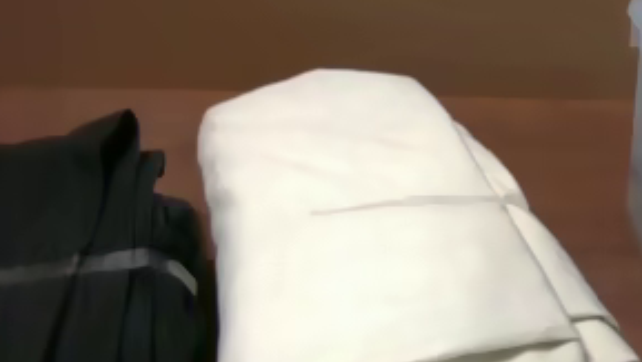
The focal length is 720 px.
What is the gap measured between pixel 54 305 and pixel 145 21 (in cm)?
34.4

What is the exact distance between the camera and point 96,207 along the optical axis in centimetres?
38.3

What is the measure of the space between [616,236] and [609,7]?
0.748 ft

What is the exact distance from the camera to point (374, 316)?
31.3 cm

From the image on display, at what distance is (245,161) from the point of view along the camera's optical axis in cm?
44.2

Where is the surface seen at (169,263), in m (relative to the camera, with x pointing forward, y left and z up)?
(0.354, 0.067, -0.038)

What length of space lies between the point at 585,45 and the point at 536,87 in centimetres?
5.5

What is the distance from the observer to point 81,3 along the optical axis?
2.022 ft

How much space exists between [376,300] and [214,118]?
23.2cm

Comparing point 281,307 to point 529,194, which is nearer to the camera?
point 281,307

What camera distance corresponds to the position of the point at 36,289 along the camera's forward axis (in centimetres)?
33.4

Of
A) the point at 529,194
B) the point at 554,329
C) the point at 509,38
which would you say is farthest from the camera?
the point at 509,38

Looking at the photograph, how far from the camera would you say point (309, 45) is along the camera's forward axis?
610 mm

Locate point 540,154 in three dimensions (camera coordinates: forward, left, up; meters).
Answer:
(0.522, -0.164, 0.020)

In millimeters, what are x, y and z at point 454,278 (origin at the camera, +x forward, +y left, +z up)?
(330, -62, -45)

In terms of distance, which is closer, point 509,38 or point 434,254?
point 434,254

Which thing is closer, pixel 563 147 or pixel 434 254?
pixel 434 254

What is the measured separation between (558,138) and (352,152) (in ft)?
0.638

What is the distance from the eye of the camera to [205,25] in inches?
24.12

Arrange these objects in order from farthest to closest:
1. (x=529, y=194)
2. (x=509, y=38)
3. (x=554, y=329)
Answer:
(x=509, y=38) → (x=529, y=194) → (x=554, y=329)

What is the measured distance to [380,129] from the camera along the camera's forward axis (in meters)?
0.460

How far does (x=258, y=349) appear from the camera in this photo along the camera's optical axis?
30.9cm

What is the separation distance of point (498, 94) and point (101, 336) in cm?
40.7
